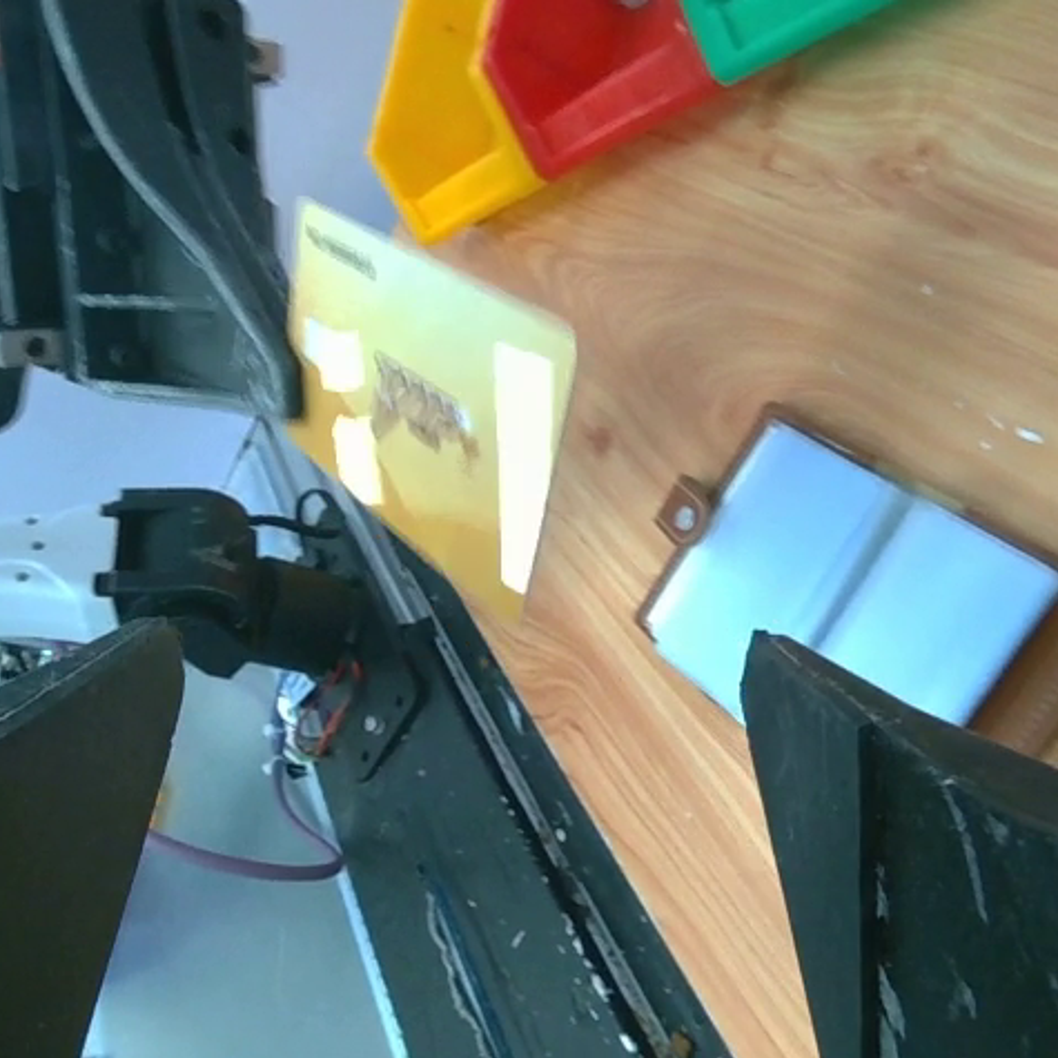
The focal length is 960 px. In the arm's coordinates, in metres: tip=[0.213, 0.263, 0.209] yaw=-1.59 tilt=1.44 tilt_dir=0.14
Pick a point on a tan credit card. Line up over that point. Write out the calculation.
Tan credit card: pixel (437, 357)
Spot straight below the gripper: (1034, 809)
Gap right in the image ≈ 0.001 m
Gap up in the image ≈ 0.053 m
Image right, in the arm's axes = (cos(yaw), sin(yaw)) = (cos(-1.59), sin(-1.59)) = (-0.019, -1.000)
Image up, in the arm's axes = (-sin(yaw), cos(yaw)) = (1.000, -0.019)
Move = gap right * image right + gap up * image up = 0.001 * (-0.019, -1.000) + 0.053 * (1.000, -0.019) = (0.053, -0.002) m
Goal = tip + move = (0.213, 0.263) + (0.053, -0.002) = (0.266, 0.261) m
Length of the move = sqrt(0.053^2 + (-0.002)^2) = 0.053 m
Lined up before moving (within 0.02 m)? 0.053 >= 0.02, so no
